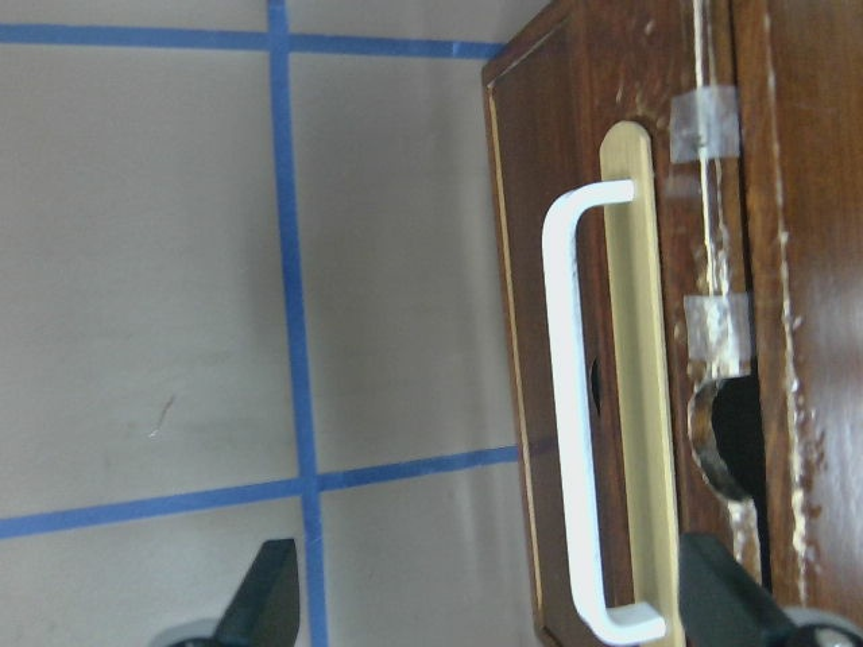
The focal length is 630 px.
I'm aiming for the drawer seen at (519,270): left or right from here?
right
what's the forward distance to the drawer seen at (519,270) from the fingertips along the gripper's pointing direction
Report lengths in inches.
7.9
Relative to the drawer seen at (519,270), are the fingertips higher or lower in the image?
lower
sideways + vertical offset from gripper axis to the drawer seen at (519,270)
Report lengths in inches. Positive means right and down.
(1.3, -2.6)
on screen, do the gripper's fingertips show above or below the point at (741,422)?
below
